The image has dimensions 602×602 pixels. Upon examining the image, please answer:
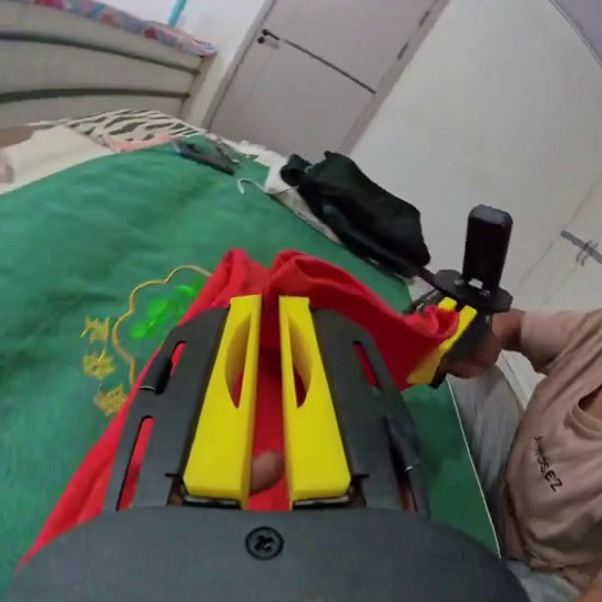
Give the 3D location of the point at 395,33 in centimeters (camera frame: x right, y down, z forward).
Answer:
(76.1, -201.5, 181.6)

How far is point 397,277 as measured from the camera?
87.8 centimetres

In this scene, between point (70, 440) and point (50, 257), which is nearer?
point (70, 440)

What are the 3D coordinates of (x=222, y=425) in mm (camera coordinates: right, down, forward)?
(-19, 31, 73)

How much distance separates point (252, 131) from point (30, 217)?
237.1 cm

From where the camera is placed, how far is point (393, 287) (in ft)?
2.60

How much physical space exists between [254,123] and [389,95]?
108.8 centimetres

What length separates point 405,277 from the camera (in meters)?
0.88

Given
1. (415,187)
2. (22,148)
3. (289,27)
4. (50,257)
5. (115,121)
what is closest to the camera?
(50,257)

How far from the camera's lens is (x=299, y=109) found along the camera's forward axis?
2176mm

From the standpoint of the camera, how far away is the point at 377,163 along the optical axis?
2.39 meters

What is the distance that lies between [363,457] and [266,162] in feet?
3.40

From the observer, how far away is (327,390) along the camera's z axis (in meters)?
0.09

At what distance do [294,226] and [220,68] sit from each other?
84.83 inches

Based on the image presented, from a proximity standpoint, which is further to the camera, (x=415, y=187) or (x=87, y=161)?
(x=415, y=187)

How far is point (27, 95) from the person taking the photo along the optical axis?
2.336 ft

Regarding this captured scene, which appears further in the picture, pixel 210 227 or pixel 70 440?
pixel 210 227

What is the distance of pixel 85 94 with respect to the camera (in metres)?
1.04

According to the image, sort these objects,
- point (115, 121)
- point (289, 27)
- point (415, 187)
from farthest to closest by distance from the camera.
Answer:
point (415, 187)
point (289, 27)
point (115, 121)

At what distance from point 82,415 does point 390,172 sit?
2675mm

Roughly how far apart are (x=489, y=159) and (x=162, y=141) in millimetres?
2688

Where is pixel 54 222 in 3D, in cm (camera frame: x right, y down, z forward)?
(-28.0, -9.2, 28.2)

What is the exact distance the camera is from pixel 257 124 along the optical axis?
2240mm
